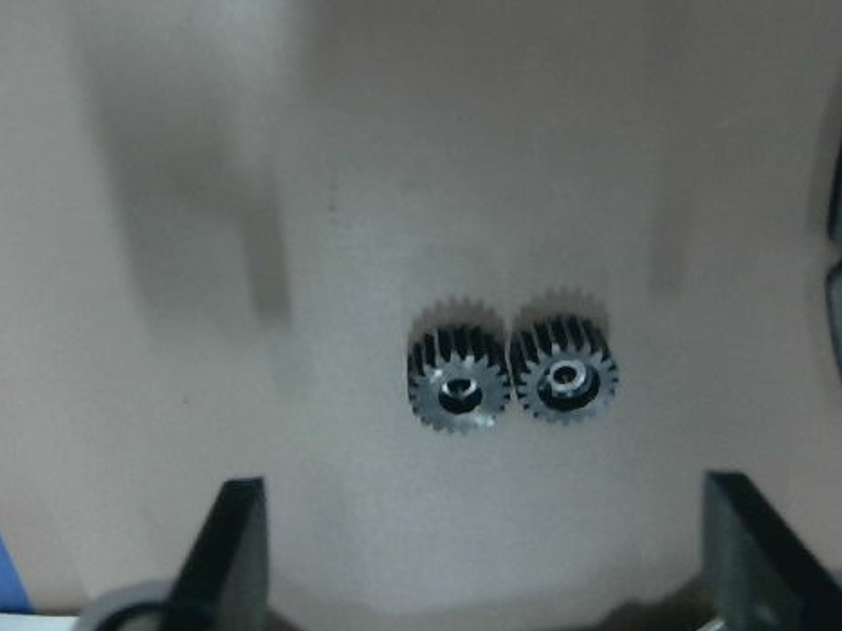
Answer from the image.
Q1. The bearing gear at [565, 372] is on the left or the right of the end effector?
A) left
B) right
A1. B

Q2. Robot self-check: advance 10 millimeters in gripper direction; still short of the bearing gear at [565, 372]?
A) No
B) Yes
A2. B

